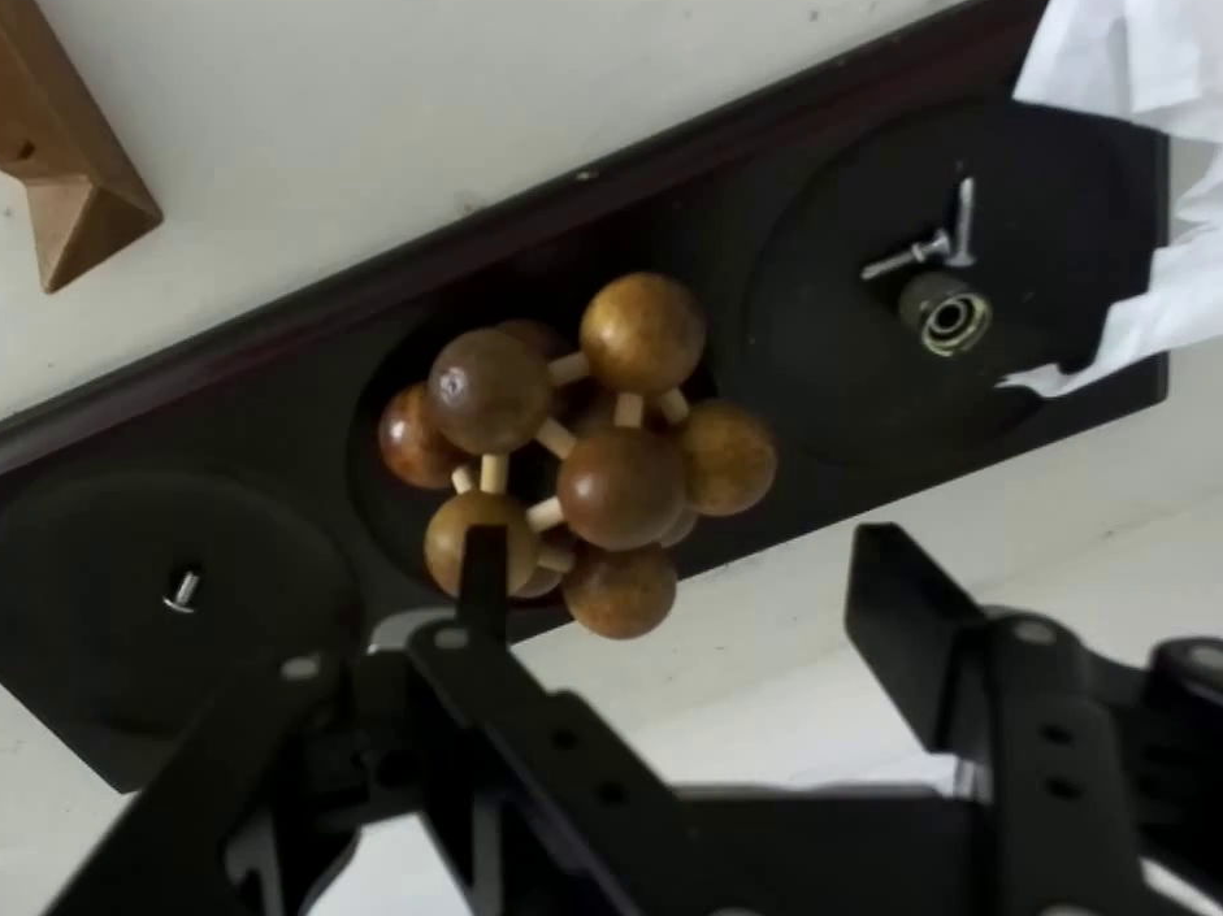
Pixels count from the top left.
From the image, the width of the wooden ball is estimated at 24 millimetres.
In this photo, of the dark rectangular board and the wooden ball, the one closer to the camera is the wooden ball.
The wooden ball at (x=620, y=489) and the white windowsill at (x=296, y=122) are 94 millimetres apart.
